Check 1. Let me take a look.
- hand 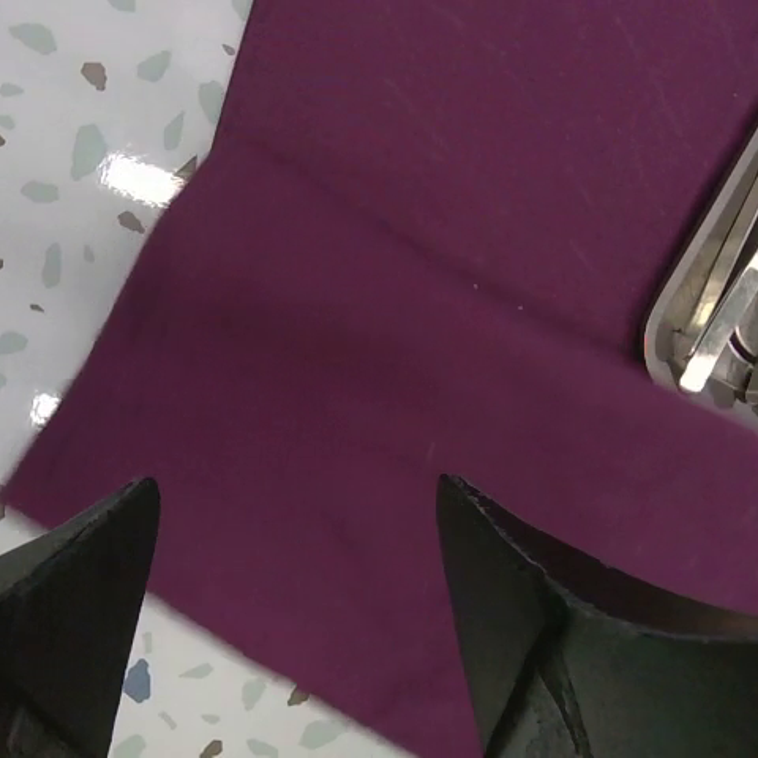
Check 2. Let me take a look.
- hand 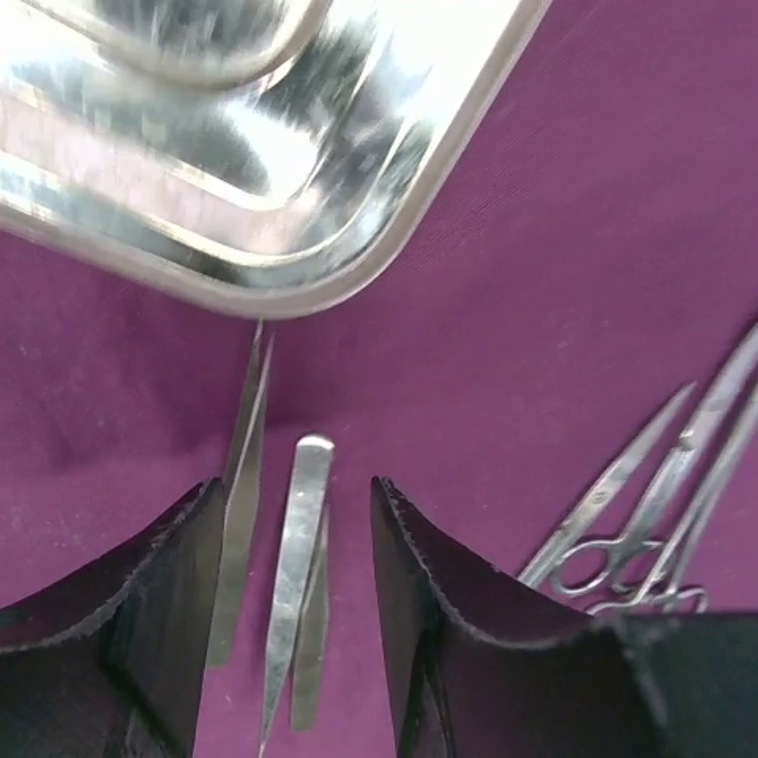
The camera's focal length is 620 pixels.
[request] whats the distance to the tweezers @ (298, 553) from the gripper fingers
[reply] Around 51 mm to the tweezers @ (298, 553).
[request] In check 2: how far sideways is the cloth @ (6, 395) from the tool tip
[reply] About 71 mm to the left.
